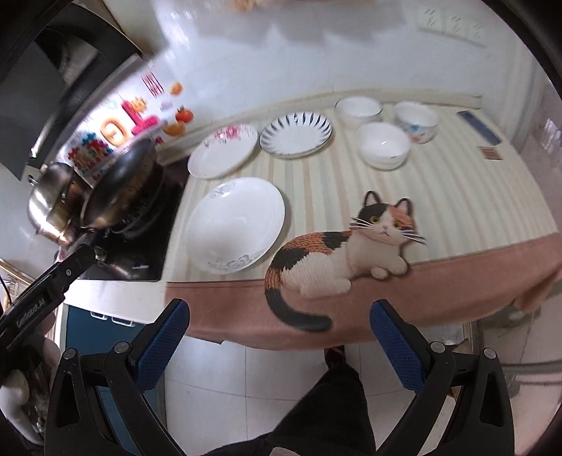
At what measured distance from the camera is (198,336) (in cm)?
35.1

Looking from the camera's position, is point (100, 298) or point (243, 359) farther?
point (243, 359)

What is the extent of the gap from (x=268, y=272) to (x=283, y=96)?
474 mm

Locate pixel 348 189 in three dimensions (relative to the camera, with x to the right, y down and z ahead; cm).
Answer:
(12.7, -7.2, 39.2)

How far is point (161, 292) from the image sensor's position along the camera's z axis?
0.39 m

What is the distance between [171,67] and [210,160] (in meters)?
0.31

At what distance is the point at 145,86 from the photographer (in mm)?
439

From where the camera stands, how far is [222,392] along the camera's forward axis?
89.8cm

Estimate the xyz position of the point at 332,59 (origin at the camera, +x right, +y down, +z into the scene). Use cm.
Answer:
(13.0, -43.1, 42.1)

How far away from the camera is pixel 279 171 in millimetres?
464

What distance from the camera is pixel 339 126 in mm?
494

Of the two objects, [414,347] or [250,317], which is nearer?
[414,347]

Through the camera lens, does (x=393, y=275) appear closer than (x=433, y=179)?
Yes

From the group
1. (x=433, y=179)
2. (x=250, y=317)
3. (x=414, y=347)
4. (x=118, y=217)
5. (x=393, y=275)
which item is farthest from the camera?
(x=118, y=217)

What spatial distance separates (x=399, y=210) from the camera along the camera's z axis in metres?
0.34

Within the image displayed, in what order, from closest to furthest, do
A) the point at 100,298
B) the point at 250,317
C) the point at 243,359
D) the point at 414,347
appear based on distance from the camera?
the point at 414,347 → the point at 250,317 → the point at 100,298 → the point at 243,359

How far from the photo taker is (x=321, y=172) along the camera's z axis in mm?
431

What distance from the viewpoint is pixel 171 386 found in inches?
37.77

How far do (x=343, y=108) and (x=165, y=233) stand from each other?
1.723 ft

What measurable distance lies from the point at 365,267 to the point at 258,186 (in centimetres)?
26.0

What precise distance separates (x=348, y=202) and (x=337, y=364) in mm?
755

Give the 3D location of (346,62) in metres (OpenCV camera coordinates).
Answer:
(0.169, -0.429, 0.423)

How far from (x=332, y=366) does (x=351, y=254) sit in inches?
28.36
